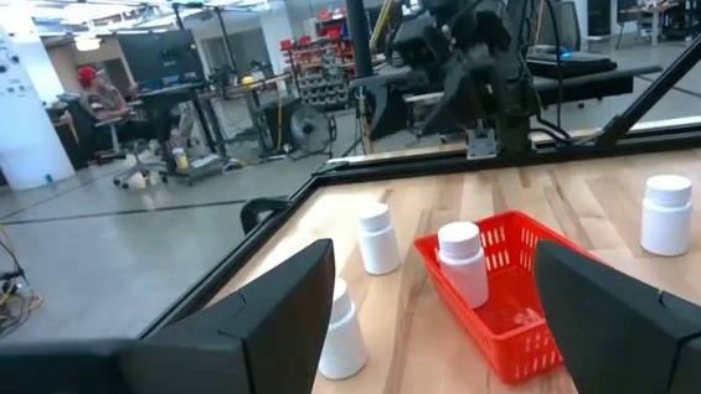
Input: Across and up/down, how far is the basket at (526, 354) from where the TCP is pointing in millimeters? No need to be exact. Answer in a sentence.
Output: The move is 73 mm to the right and 137 mm down.
Input: I'd like to know the vertical offset, gripper frame, from my fingers' line to the bottle at (463, 262). (in millimeters) No need to be exact. Tell me briefly.
Output: Target offset 119 mm down.
Input: how far is the cap at (458, 234) in front of gripper along the direction its pointing
(in millimeters) No need to be exact. Tell me briefly.
Output: 211 mm.
Input: How far is the bottle at (463, 262) displaced sideways from the gripper fingers in millimeters? No need to be exact. Tell me briefly.
Output: Roughly 43 mm to the right.
Input: How far forward until the jaws are level with the bottle at (463, 262) in millimeters? No need to be exact. Tell me briefly.
Output: 200 mm along the approach axis.
Input: distance camera the basket at (526, 354)
(in millimeters) No need to be exact. Answer in a sentence.
Output: It's roughly 261 mm from the lens.
